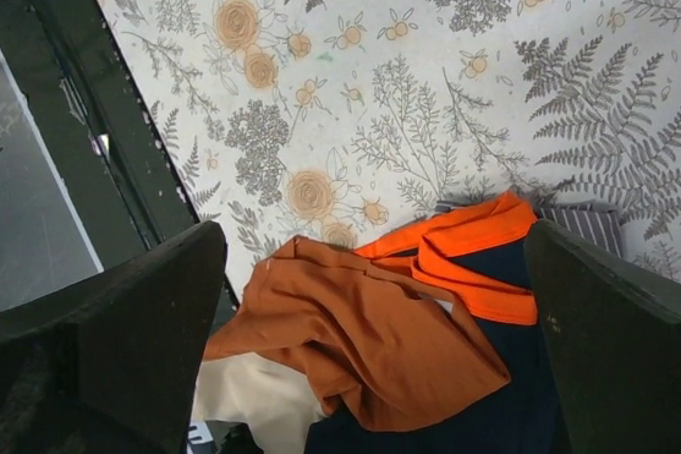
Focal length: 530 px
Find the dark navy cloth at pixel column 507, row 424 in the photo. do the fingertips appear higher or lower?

higher

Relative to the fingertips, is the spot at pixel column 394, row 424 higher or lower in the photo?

lower

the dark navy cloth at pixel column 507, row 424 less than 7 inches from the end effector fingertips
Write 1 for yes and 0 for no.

0

